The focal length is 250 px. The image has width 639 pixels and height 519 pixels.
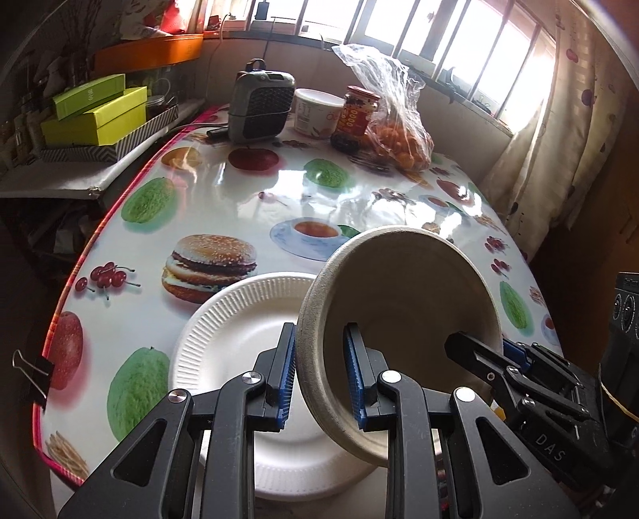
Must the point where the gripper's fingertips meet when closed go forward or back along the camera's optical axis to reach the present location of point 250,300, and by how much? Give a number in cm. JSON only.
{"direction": "forward", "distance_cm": 6.2}

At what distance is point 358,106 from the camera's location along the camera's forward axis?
375mm

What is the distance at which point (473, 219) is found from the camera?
43.5 cm

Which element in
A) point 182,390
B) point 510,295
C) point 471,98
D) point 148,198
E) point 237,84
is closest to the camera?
point 182,390

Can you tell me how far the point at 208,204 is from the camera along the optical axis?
271 millimetres

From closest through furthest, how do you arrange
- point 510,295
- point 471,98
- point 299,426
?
point 299,426 < point 510,295 < point 471,98

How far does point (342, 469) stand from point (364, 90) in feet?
1.749

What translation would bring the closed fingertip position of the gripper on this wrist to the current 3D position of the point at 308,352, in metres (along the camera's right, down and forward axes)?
(-0.004, -0.001, -0.036)

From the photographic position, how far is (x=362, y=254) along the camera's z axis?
0.132 m

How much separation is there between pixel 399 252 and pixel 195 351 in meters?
0.159

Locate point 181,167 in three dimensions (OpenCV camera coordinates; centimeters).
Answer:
(-20.3, -14.8, 30.2)

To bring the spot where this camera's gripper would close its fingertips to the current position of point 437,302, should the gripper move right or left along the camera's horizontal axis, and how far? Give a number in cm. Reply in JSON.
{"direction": "right", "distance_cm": 8.4}

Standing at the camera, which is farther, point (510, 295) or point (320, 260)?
point (510, 295)

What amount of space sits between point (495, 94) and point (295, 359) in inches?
39.17

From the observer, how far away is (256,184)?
315 millimetres

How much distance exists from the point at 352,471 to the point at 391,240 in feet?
0.501

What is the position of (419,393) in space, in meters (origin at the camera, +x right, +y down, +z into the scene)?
(0.033, 0.041, 0.069)

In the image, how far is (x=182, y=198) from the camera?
0.267m

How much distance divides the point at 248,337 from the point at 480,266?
0.360 meters

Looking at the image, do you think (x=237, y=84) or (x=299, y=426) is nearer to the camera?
(x=299, y=426)

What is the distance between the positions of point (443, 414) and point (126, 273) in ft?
0.876

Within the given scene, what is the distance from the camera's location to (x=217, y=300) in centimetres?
18.3

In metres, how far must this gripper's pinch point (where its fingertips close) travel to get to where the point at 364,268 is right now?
0.045

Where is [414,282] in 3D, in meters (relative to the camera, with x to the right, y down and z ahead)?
(0.064, 0.009, 0.156)

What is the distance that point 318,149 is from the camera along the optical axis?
431 mm

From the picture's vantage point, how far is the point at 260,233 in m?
0.263

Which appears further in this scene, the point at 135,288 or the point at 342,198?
the point at 342,198
